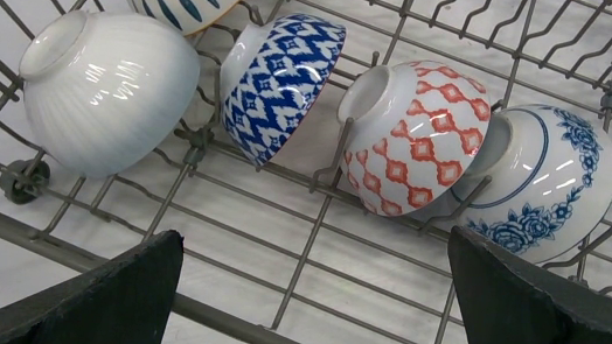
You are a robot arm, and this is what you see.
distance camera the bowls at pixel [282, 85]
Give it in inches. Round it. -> 11 in
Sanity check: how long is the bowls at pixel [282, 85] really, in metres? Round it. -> 0.10 m
